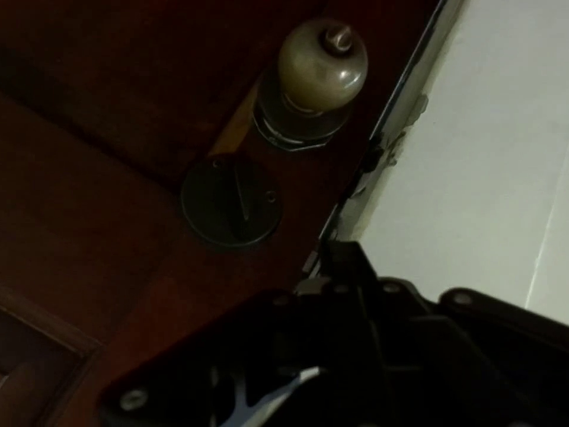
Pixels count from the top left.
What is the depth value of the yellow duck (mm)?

Can't see any yellow duck.

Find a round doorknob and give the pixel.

(322,69)

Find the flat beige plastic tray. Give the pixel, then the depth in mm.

Can't see any flat beige plastic tray.

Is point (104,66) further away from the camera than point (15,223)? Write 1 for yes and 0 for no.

1

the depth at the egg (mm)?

Not in this picture.

